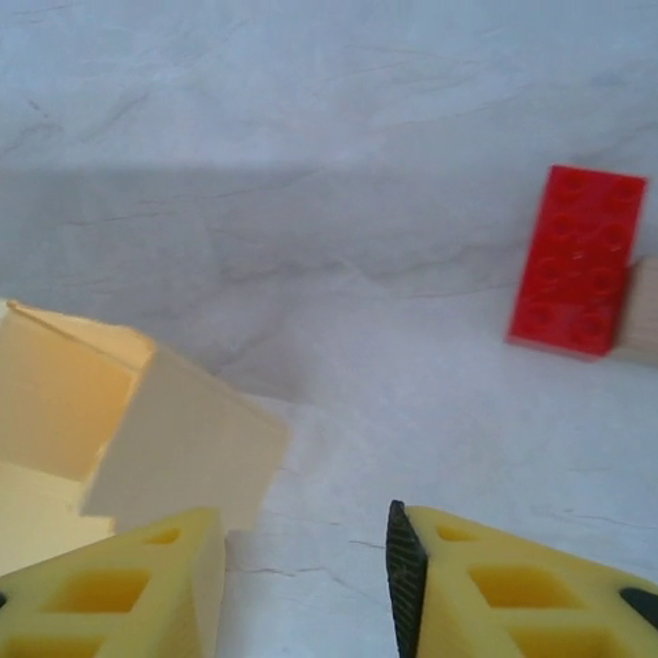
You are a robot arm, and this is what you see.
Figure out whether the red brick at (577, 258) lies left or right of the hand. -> Pretty sure it's right.
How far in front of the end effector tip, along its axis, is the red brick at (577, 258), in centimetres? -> Looks like 10.7 cm.
